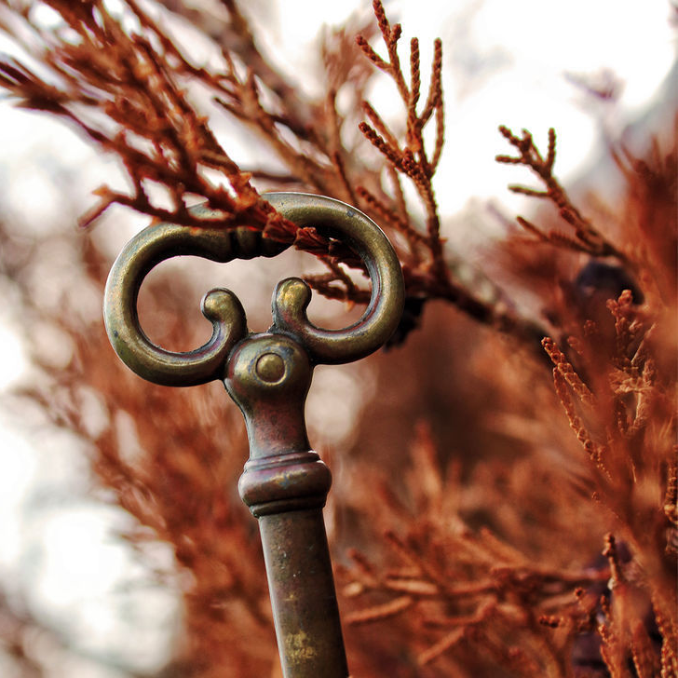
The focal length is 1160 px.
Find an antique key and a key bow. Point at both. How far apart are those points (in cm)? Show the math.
Antique key: at (283, 533), depth ~ 11.1 cm
Key bow: at (231, 305), depth ~ 11.3 cm
Offset in the image plane ~ 2.3 cm
Depth offset = 11.3 - 11.1 = 0.2 cm
Straight-line distance = sqrt(offset in the image plane**2 + depth offset**2) = sqrt(2.3**2 + 0.2**2) = 2.3 cm
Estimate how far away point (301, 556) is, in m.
0.111
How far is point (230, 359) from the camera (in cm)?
11.1
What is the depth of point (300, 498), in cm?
10.9
